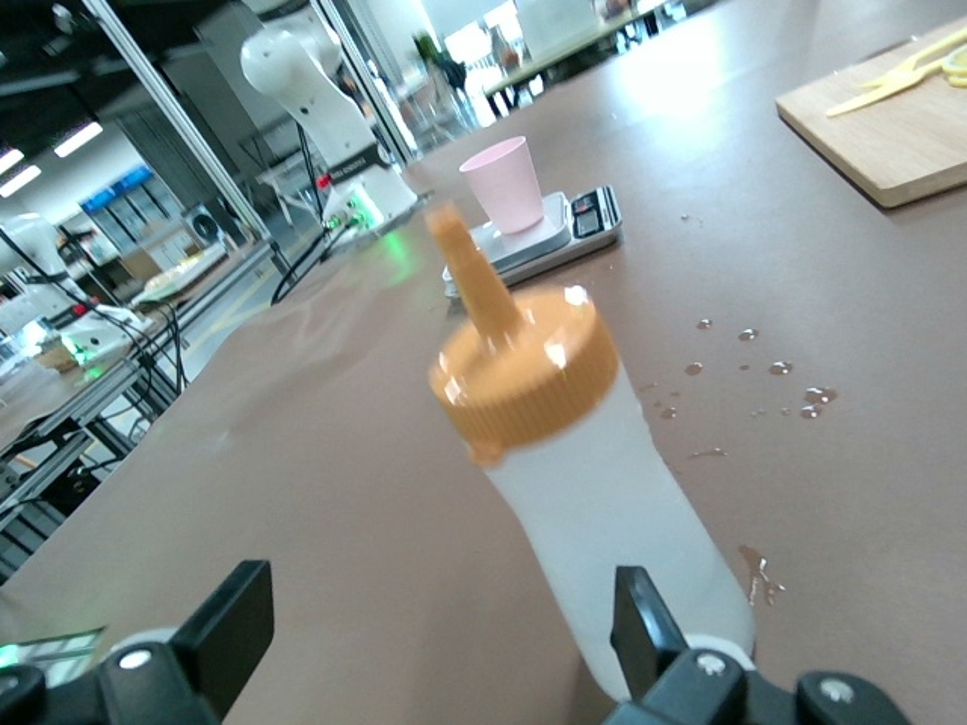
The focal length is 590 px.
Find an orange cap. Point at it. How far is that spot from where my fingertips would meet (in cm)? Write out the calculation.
Where the fingertips would meet: at (448, 578), depth ≈ 16.4 cm
Orange cap: at (532, 363), depth ≈ 14.7 cm
Ahead = object depth − fingertip depth = 14.7 − 16.4 = -1.7 cm
Right of the fingertips ≈ 2.2 cm
Down from the fingertips ≈ -6.0 cm
Straight-line distance = √(ahead² + right² + down²) = √((-1.7)² + 2.2² + (-6.0)²) = 6.6 cm
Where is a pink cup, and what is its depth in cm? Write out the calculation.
Location: (502, 180)
Opposite edges: (479, 202), (536, 173)
Apparent size = √((536 − 479)² + (202 − 173)²) = 64 px
Physical size ≈ 6.7 cm
Depth = focal length × physical size ÷ apparent size = 590 × 6.7 ÷ 64 = 61.8 cm
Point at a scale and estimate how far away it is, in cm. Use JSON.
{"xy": [579, 227], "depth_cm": 61.8}
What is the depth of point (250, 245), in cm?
207.2
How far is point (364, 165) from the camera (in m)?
1.145
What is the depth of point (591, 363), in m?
0.154
